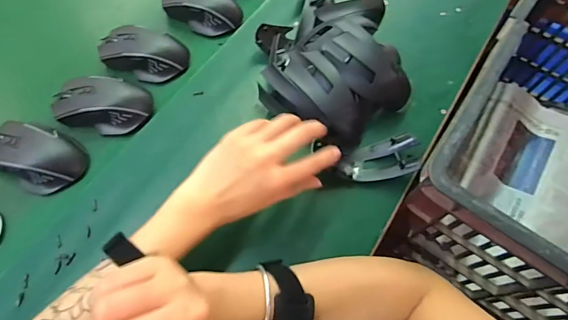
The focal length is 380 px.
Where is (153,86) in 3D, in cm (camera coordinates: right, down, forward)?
(-17.5, -9.8, 49.2)

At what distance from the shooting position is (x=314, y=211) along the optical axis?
42.6 cm

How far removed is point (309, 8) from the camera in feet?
1.679

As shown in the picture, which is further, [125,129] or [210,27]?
[210,27]

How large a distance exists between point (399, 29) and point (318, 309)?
0.406 metres

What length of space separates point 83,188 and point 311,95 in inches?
10.97

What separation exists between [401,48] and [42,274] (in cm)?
52.2

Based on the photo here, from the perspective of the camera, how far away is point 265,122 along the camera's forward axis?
35.6 cm

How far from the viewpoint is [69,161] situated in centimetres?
41.9

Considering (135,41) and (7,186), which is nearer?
(7,186)

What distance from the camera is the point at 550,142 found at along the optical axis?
2.302 feet

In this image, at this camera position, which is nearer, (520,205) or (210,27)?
(210,27)

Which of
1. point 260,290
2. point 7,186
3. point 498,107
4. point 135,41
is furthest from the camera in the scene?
point 498,107

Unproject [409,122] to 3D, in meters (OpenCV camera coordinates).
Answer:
(0.153, -0.047, 0.483)

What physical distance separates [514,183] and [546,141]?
0.106 meters

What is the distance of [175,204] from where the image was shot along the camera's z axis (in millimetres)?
329

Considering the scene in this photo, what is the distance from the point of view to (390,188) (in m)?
0.441

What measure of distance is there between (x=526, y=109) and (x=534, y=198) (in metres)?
0.172

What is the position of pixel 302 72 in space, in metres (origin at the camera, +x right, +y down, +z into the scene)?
(0.020, -0.102, 0.441)

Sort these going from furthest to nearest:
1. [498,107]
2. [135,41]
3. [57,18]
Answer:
[498,107] → [57,18] → [135,41]

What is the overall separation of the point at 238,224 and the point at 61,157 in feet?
0.702

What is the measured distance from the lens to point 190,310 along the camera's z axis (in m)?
0.209

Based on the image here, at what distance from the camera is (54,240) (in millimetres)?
386
